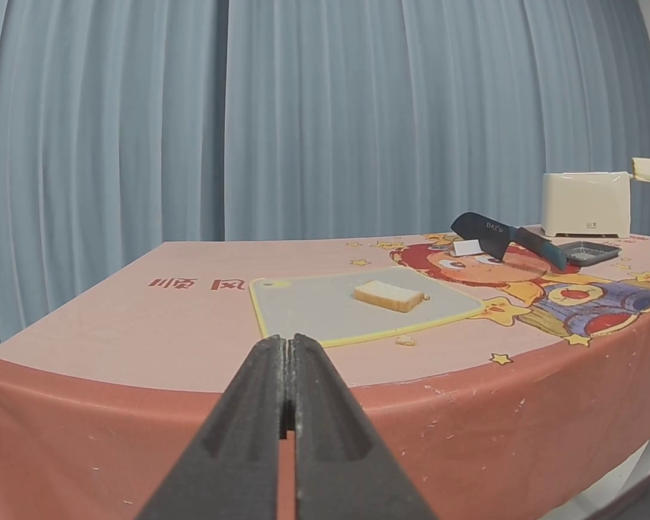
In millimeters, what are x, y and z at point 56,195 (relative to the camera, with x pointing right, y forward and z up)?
(-1185, 1056, 229)

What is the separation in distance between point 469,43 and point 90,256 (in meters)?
2.042

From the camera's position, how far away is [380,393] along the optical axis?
22.6cm

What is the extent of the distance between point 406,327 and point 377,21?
136.0 cm

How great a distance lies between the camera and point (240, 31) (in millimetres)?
1002

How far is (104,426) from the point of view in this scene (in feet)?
0.593

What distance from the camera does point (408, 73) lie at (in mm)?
1190

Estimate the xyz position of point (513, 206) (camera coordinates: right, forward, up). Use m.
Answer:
(0.956, 1.460, 0.228)

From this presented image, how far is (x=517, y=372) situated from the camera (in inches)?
9.24

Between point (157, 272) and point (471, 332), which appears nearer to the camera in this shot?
point (471, 332)

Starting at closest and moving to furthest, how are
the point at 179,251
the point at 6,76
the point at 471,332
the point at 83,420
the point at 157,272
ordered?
1. the point at 83,420
2. the point at 471,332
3. the point at 157,272
4. the point at 179,251
5. the point at 6,76

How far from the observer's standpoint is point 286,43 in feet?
3.490

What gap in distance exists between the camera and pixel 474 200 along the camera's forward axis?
1394mm

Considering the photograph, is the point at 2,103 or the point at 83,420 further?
the point at 2,103

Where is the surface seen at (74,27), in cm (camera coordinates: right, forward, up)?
(-112.4, 85.6, 99.9)

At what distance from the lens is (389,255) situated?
24.79 inches

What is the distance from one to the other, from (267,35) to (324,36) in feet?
0.800

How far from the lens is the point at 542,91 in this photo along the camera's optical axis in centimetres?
133.7

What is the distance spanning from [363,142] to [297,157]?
0.282 meters

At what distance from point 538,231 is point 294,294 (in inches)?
29.03

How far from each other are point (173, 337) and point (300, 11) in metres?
1.350

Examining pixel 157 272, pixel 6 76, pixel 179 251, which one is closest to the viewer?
pixel 157 272
